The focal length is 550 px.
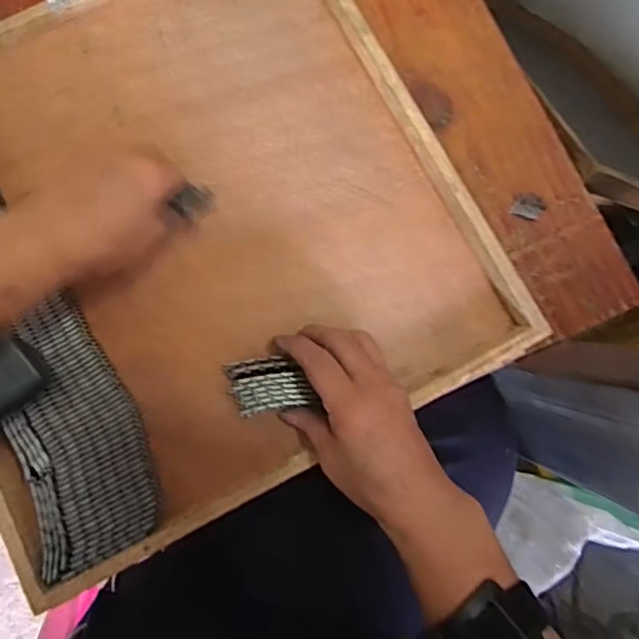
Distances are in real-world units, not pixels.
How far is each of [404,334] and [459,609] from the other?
0.171m

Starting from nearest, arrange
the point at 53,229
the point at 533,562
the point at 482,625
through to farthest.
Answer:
the point at 53,229
the point at 482,625
the point at 533,562

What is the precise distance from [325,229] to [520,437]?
259 mm

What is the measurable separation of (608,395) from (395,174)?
0.199m

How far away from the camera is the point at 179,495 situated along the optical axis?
0.403 metres

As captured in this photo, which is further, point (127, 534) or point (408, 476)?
point (127, 534)

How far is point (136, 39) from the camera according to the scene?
0.399 meters

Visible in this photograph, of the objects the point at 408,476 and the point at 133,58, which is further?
the point at 133,58

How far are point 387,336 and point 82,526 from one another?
25.0 cm

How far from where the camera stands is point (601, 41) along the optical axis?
3.008 feet

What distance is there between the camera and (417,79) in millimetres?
485

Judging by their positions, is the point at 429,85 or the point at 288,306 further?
the point at 429,85

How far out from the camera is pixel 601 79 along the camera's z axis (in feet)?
2.964

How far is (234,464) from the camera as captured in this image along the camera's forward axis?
410 millimetres

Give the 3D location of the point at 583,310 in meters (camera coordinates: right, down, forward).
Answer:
(0.211, -0.015, 0.506)

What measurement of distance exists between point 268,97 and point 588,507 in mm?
434

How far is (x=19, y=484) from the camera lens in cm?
38.7

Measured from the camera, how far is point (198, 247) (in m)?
0.404

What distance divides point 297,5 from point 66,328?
0.313 meters

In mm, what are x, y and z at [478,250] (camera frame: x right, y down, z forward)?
(115, -56, 436)

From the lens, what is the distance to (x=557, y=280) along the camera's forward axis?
0.504 meters

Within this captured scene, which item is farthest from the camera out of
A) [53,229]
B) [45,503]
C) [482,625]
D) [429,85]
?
[429,85]

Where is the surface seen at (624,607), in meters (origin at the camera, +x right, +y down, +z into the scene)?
(0.304, 0.284, 0.707)
